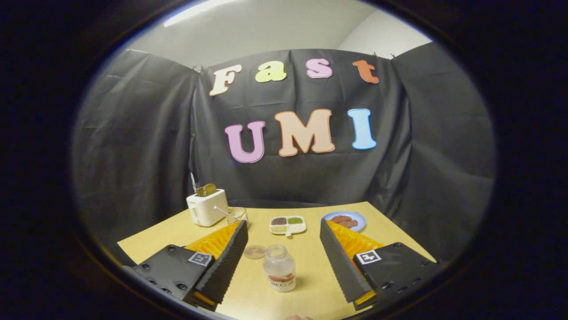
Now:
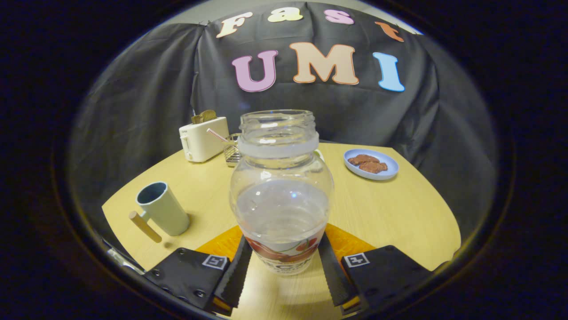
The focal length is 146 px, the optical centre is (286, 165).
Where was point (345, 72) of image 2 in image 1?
[323, 140]
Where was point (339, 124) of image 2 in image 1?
[319, 188]
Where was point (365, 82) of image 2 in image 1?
[341, 147]
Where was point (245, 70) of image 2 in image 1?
[237, 141]
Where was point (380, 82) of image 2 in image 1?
[354, 144]
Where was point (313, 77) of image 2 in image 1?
[295, 150]
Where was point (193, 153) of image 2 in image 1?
[200, 220]
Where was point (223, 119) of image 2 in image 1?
[223, 192]
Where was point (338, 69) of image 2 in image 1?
[317, 137]
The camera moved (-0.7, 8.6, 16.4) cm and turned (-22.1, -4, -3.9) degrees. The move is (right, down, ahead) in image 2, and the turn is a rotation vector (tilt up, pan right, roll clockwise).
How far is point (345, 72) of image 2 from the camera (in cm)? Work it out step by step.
Match in image 1: (323, 140)
Lens distortion: too large to triangulate
Estimated depth ≈ 54.5 cm
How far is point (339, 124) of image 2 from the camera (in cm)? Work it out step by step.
Match in image 1: (319, 188)
Lens distortion: too large to triangulate
Estimated depth ≈ 70.7 cm
